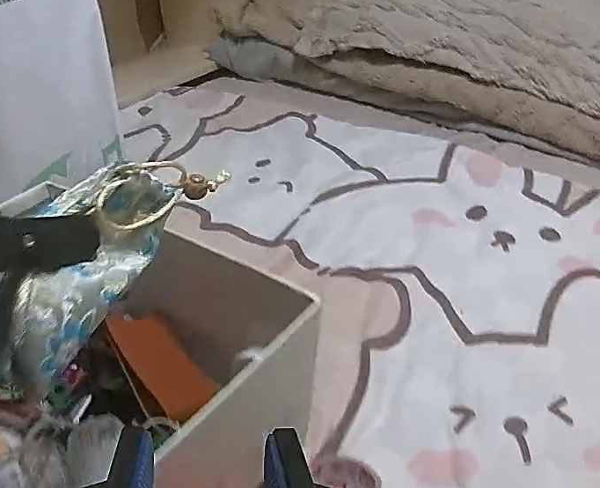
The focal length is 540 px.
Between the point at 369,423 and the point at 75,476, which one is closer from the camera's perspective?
the point at 75,476

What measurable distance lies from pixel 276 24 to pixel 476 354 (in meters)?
0.700

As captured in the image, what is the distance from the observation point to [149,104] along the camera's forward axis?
32.20 inches

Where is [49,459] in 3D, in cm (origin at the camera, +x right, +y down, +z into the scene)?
(-15.0, 13.0, 28.6)

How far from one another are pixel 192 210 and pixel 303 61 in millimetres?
413

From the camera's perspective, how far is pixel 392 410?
1.187 ft

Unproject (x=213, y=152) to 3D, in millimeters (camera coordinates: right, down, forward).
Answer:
(-109, -118, 687)

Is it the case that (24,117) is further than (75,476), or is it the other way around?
(24,117)

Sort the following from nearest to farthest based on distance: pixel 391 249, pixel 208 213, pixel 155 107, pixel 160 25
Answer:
pixel 391 249 → pixel 208 213 → pixel 155 107 → pixel 160 25

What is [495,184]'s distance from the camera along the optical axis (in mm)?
603

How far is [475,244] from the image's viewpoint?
518 millimetres

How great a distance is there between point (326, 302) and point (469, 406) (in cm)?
15.3

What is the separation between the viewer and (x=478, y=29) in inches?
29.29

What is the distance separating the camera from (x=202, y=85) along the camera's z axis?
0.925m

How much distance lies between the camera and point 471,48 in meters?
0.736

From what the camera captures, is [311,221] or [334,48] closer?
[311,221]

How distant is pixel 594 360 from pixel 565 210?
0.731ft

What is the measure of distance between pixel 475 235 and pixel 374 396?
232 millimetres

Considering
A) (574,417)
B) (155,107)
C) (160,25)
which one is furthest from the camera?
(160,25)

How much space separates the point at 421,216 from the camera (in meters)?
0.564

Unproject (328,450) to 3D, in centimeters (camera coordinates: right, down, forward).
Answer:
(2.1, 13.2, 33.4)

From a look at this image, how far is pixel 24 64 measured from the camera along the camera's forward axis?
1.442 feet

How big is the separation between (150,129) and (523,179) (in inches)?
19.78
